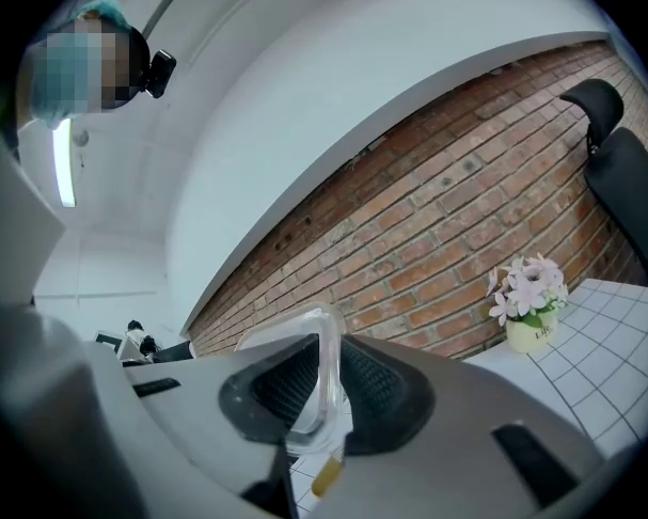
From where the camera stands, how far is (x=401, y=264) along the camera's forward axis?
0.433 metres

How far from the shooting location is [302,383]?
0.087 metres

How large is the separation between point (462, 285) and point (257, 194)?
73.0cm

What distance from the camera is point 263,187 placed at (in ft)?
1.817

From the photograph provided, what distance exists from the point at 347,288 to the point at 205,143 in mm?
1737

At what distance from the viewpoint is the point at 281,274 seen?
0.697 meters

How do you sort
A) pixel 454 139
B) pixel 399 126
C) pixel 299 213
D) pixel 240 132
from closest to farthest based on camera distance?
pixel 454 139
pixel 399 126
pixel 299 213
pixel 240 132

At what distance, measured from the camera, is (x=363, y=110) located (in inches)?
13.36

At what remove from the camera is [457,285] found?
349 mm

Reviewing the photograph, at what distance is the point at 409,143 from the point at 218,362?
623 mm

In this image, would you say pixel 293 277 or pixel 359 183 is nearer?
pixel 359 183

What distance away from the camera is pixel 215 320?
1.168m

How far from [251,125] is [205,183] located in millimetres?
591

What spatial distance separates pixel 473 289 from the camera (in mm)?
325

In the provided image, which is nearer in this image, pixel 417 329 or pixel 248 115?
pixel 417 329

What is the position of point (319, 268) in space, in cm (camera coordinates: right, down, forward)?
(-1.6, 3.3, 58.7)

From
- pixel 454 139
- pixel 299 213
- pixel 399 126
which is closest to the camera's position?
pixel 454 139

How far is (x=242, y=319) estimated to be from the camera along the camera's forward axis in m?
0.894

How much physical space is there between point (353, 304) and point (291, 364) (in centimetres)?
46.1

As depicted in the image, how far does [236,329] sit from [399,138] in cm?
129.9

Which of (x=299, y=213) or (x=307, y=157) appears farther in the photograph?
(x=299, y=213)

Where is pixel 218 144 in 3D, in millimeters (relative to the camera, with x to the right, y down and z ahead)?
(-758, -817, 890)

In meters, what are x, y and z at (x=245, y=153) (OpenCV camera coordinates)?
(-0.383, -0.512, 0.654)
